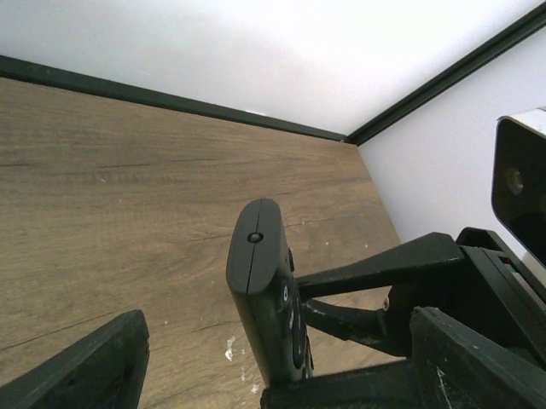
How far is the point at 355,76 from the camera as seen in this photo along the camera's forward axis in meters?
0.571

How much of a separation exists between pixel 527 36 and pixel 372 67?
0.295 metres

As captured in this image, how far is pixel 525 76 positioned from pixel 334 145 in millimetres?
361

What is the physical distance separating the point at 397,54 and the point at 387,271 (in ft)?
1.736

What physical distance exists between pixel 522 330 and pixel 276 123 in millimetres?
534

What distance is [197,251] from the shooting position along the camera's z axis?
349 mm

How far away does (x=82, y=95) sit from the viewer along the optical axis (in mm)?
336

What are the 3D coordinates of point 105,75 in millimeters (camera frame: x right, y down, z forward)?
(-196, -151, 379)

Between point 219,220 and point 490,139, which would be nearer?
point 219,220

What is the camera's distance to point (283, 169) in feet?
1.723

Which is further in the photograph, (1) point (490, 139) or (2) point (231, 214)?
(1) point (490, 139)

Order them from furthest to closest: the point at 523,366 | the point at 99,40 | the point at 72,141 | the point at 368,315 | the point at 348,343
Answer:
the point at 348,343
the point at 99,40
the point at 72,141
the point at 368,315
the point at 523,366

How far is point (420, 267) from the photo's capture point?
135 mm

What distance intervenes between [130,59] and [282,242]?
1.198 ft

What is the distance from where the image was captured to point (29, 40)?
31.0 centimetres

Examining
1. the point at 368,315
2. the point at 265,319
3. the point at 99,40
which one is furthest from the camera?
the point at 99,40

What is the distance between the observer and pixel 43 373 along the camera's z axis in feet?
0.212

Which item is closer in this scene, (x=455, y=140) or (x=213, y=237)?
(x=213, y=237)

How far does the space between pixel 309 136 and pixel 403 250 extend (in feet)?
1.664

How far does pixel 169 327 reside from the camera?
295 mm

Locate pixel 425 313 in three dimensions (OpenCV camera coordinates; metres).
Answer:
(0.039, 0.028, 0.088)

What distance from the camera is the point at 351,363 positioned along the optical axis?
0.438m

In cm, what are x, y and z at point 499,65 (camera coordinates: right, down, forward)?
(42.1, -26.9, 62.4)
